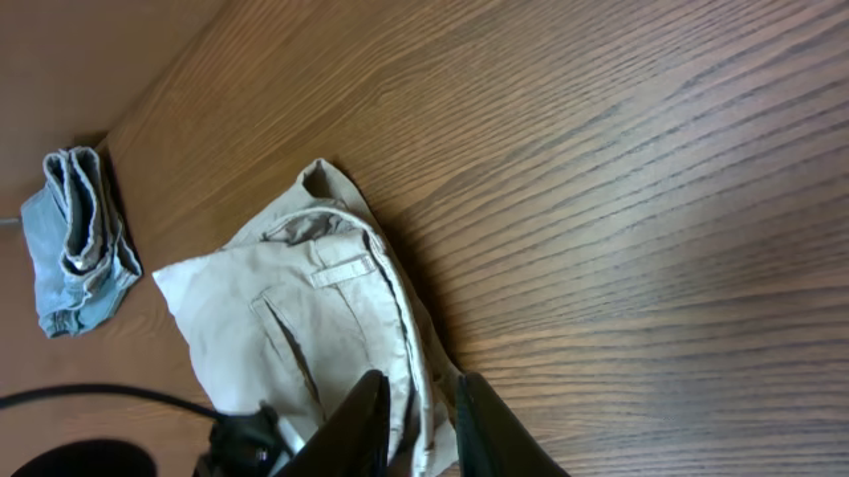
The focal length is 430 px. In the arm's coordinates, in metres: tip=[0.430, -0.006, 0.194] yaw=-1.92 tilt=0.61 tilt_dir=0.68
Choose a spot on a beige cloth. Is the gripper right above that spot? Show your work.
Beige cloth: at (296, 306)
Going straight down, the gripper lands at: (591, 258)
Error right in the picture ≈ -0.202 m
Error up in the picture ≈ -0.050 m
Picture right, in the arm's axes = (cos(yaw), sin(yaw)) = (cos(-1.92), sin(-1.92)) = (-0.342, -0.940)
Picture up, in the arm's axes = (-sin(yaw), cos(yaw)) = (0.940, -0.342)
Move = error right * picture right + error up * picture up = -0.202 * (-0.342, -0.940) + (-0.050) * (0.940, -0.342) = (0.022, 0.207) m
New position = tip + move = (0.430, -0.006) + (0.022, 0.207) = (0.452, 0.201) m
Length of the move = sqrt(0.022^2 + 0.207^2) = 0.208 m
Lined up (within 0.02 m)? 0.208 >= 0.02, so no
